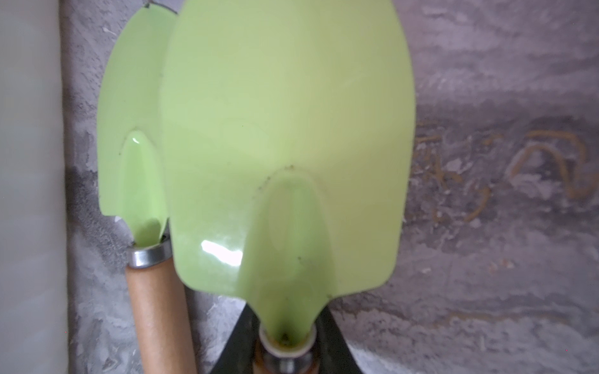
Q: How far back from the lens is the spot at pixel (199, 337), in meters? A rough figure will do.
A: 0.12 meters
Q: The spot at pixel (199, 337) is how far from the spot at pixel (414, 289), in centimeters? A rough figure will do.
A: 11 centimeters
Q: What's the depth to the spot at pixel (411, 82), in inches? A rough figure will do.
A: 3 inches
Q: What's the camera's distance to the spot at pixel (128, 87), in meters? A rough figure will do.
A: 0.10 meters
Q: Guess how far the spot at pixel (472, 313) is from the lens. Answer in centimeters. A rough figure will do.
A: 8 centimeters
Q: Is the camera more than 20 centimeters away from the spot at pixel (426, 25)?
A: no
